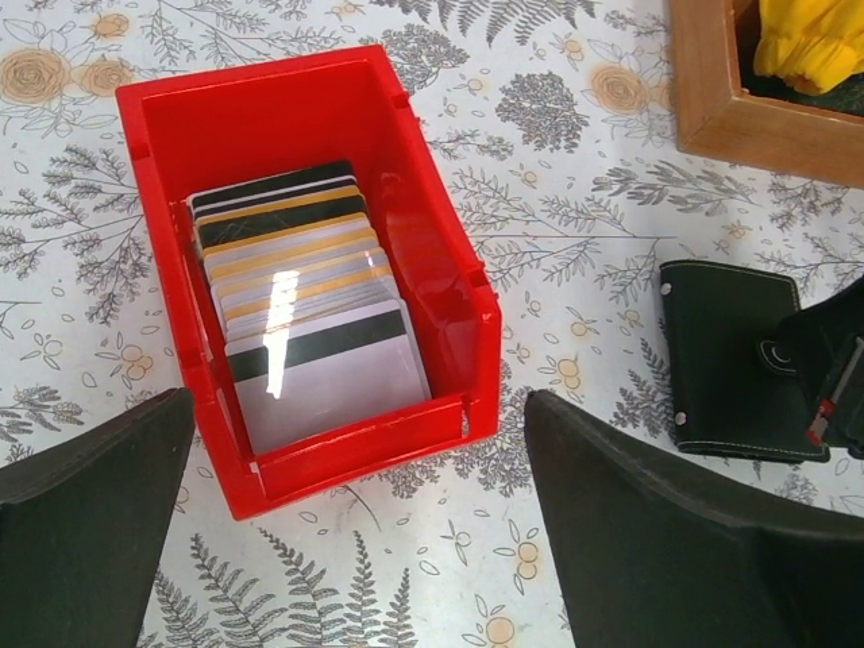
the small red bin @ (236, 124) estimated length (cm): 18.1
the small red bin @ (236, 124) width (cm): 11.7
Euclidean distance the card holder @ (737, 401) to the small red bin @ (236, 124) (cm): 27.9
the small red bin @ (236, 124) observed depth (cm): 26.5
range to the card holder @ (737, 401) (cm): 28.9
